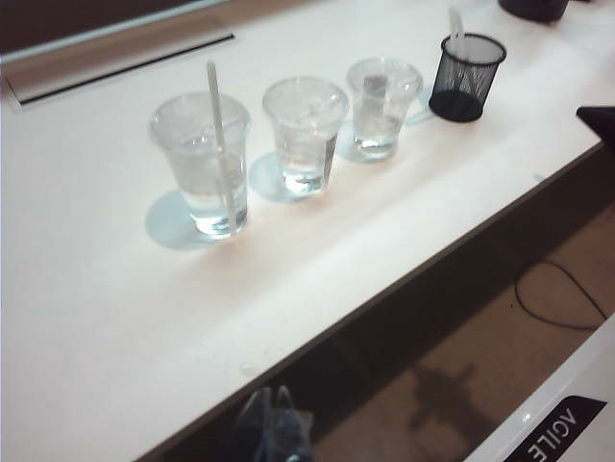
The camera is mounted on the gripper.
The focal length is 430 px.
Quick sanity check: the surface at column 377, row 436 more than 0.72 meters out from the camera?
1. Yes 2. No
1. Yes
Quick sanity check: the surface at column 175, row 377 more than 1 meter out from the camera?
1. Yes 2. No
2. No
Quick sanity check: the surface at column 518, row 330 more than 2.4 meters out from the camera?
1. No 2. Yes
1. No
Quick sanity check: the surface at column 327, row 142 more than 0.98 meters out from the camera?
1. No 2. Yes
1. No
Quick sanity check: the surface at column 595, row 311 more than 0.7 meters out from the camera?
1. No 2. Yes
2. Yes
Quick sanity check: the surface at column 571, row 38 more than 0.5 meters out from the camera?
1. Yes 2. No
1. Yes
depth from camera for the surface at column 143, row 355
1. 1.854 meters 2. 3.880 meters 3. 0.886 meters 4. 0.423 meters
4. 0.423 meters
